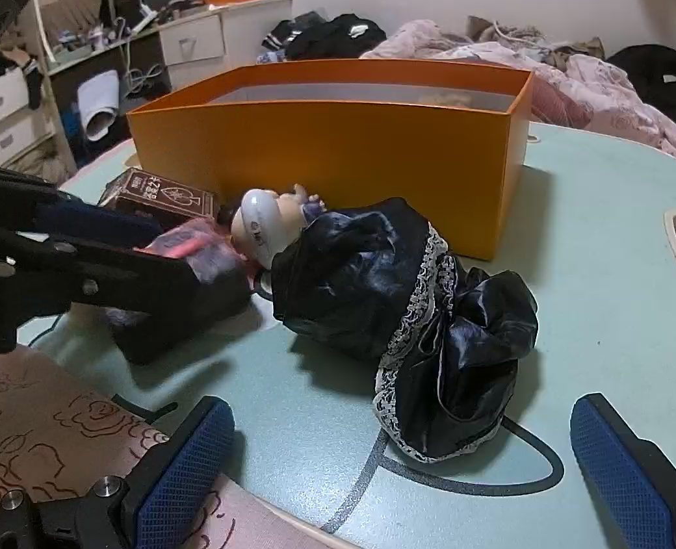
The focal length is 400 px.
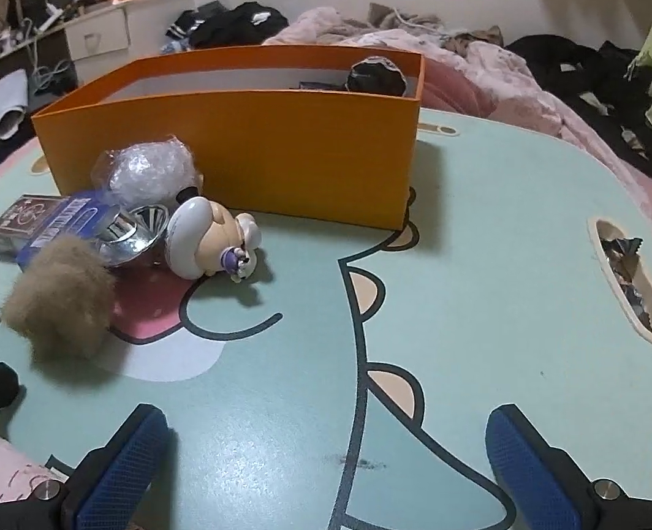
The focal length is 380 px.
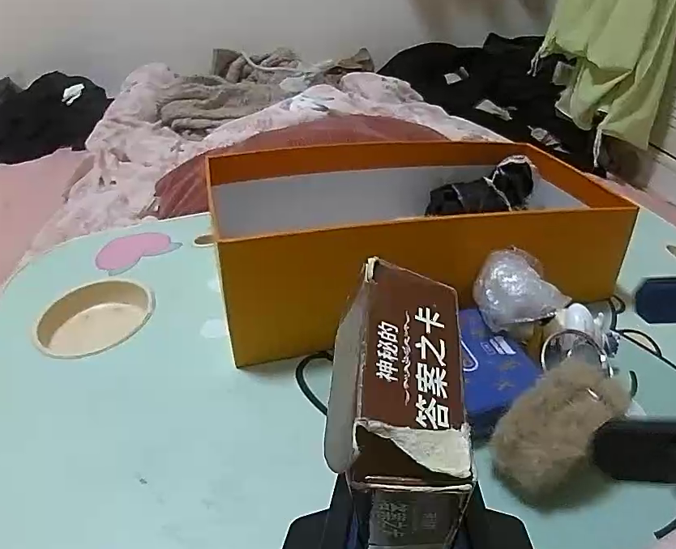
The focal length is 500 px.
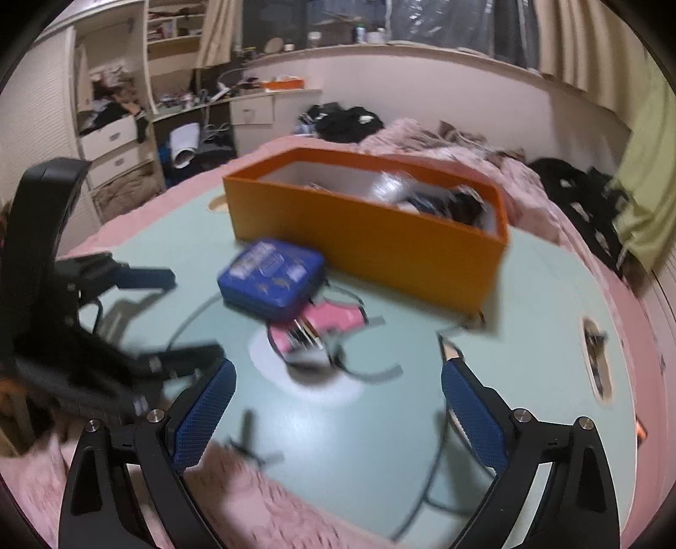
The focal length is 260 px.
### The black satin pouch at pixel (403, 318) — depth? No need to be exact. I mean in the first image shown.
It's about 11 cm away.

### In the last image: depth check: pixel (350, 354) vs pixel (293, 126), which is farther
I think pixel (293, 126).

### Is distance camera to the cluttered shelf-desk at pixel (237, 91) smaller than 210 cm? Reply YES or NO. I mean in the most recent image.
YES.

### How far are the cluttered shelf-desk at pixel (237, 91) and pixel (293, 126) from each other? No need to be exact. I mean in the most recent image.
Around 63 cm, point to point.

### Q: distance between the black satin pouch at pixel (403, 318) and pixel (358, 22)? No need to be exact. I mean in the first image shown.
It's about 147 cm.

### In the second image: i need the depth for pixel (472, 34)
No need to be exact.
Roughly 96 cm from the viewpoint.

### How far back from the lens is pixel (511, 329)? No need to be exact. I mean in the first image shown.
The camera is 11 cm from pixel (511, 329).

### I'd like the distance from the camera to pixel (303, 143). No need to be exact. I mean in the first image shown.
Roughly 18 cm.

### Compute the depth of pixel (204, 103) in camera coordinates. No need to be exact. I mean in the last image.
It's roughly 132 cm from the lens.

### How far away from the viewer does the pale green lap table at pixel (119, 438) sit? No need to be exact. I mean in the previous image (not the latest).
I'd estimate 19 cm.

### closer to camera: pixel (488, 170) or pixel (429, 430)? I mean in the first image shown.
Pixel (429, 430), it seems.

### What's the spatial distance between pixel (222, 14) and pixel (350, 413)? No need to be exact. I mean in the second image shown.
Around 149 cm, point to point.

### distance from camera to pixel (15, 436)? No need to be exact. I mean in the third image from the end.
Roughly 10 cm.

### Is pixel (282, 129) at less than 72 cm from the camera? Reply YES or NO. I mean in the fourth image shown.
NO.

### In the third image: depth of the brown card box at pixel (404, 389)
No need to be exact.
The brown card box at pixel (404, 389) sits about 9 cm away.

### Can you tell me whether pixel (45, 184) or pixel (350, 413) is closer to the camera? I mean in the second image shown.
Going with pixel (350, 413).

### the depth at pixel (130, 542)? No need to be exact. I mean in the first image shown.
I'd say 6 cm.

